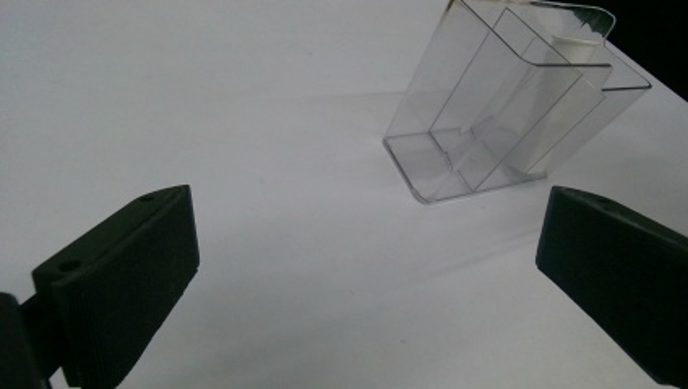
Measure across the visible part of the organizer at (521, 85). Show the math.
Actual span: about 16.1 cm
Edge pixels: (387, 148), (613, 27)
Apparent span = sqrt((613 - 387)^2 + (148 - 27)^2) = 256 px
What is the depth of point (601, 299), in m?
0.075
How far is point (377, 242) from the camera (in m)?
0.195
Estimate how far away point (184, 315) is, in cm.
14.6
